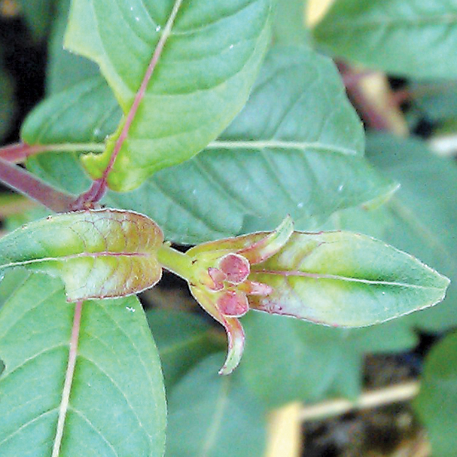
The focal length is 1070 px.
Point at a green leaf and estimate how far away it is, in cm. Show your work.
Pixel: (234, 166)
Opposite edges: (28, 161), (361, 152)
Apparent size = √((361 − 28)² + (161 − 152)²) = 333 px
True size ≈ 4.8 cm
Depth = focal length × true size / apparent size = 1070 × 4.8 / 333 = 15.4 cm
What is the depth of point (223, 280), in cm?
13.0
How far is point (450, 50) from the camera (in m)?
0.194
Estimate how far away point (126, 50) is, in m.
0.132
